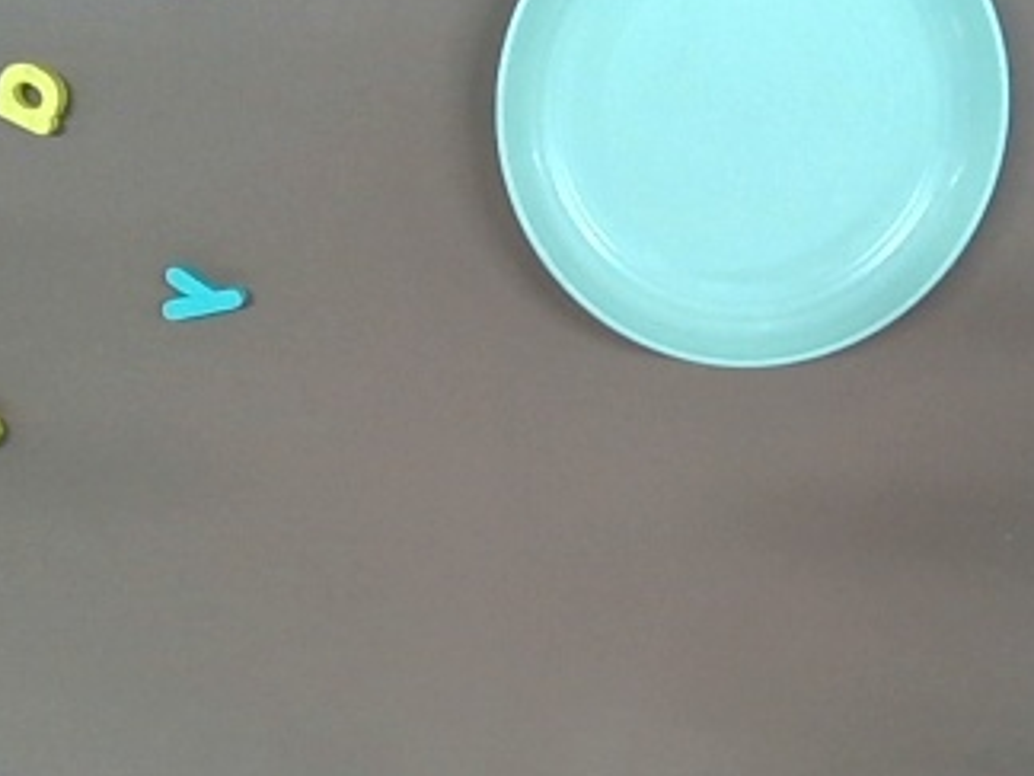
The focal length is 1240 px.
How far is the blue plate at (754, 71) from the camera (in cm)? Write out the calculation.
True span: about 19.7 cm
Edges: (499, 105), (1006, 105)
Span in the image = 1006 - 499 = 507 px
Depth = focal length * true span / span in the image = 1240 * 19.7 / 507 = 48.2 cm
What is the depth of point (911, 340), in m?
0.532
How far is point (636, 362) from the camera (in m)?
0.536
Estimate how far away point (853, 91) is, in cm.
49.3
